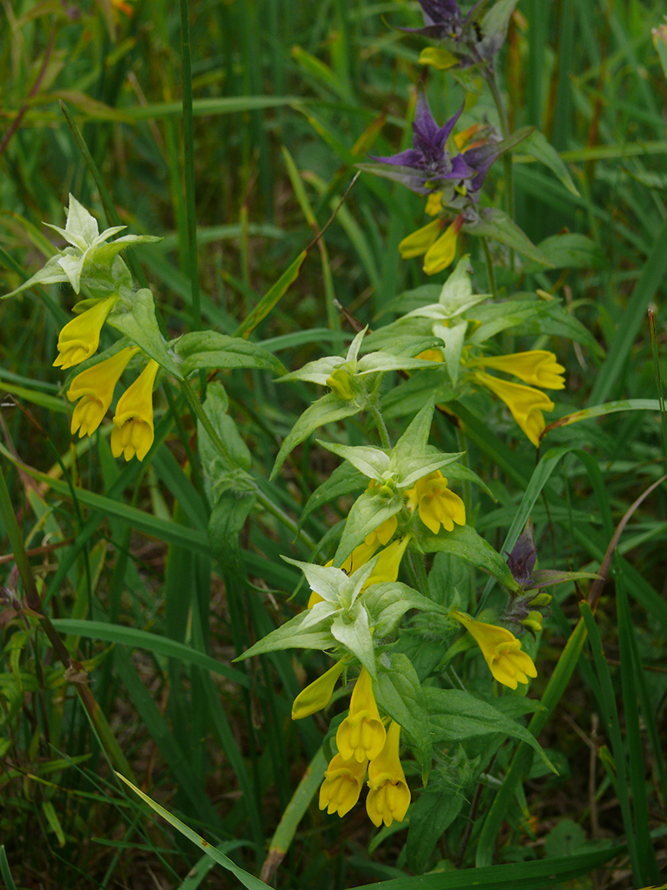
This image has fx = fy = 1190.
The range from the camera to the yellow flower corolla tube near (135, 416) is 204 millimeters.
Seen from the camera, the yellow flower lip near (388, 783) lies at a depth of 184 millimeters.
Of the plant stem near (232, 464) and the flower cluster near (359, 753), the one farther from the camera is the plant stem.
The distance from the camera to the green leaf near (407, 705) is 181 millimeters.
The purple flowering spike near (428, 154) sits 237 millimeters from the camera.
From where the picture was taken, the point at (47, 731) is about 245 millimeters away.
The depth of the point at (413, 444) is 193 millimeters.
